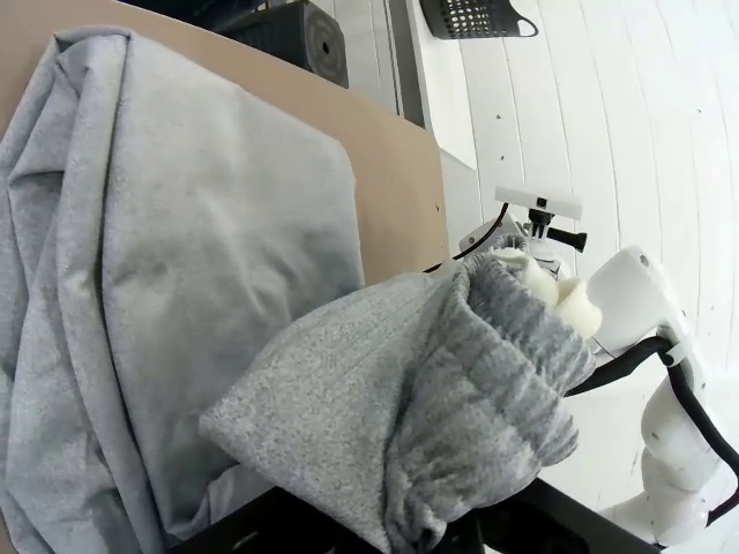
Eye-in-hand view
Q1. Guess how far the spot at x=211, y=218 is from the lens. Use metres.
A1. Looks like 0.222 m.

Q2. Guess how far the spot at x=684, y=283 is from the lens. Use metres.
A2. Looks like 1.458 m.

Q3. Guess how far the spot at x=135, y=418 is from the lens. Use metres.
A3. Looks like 0.165 m.

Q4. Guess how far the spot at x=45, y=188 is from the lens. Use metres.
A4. Looks like 0.129 m.

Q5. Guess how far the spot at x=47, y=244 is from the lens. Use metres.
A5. Looks like 0.131 m.

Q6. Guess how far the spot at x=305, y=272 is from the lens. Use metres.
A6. Looks like 0.311 m.

